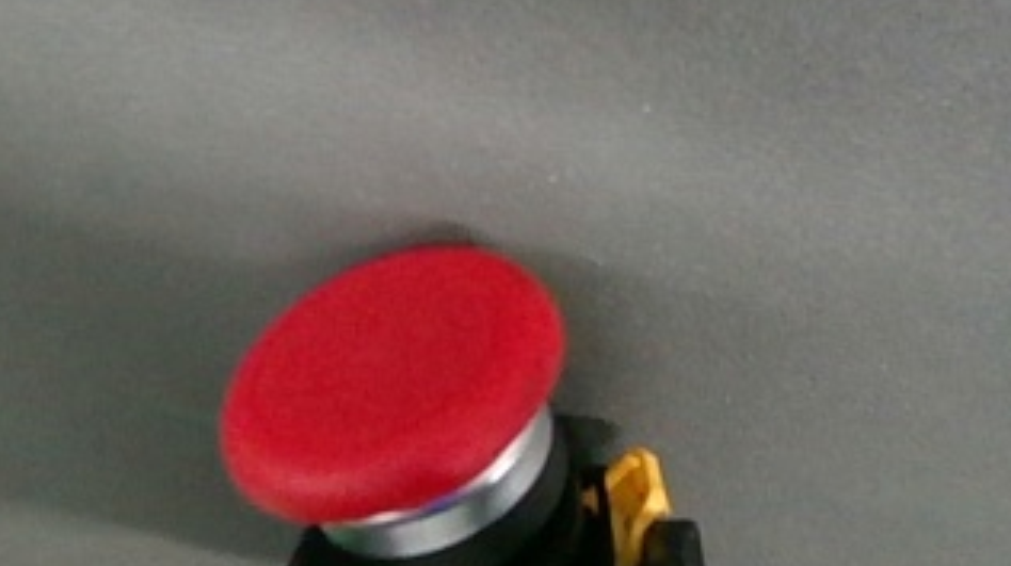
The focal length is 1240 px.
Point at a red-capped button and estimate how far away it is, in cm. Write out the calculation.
Location: (398, 378)
Edges: (269, 506), (511, 264)
Size in pixels = sqrt((511 - 269)^2 + (506 - 264)^2) = 342 px
Actual size: about 3.6 cm
Distance from the camera = focal length * actual size / size in pixels = 1240 * 3.6 / 342 = 13.1 cm
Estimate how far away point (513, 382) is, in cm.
12.7
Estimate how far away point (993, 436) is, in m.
0.162
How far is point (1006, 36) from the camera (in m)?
0.135
